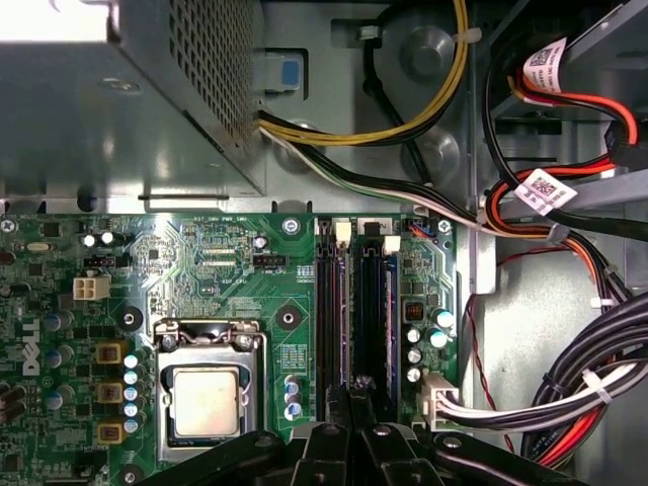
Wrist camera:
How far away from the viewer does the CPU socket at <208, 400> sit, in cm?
18.4 cm or so.
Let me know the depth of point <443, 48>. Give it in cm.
Roughly 20.3 cm.
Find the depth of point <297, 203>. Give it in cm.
Point <297, 203> sits about 20.0 cm away.
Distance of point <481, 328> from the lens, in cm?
The depth is 20.6 cm.
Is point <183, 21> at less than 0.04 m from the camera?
no
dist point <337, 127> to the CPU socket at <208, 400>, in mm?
My estimate is 146 mm.
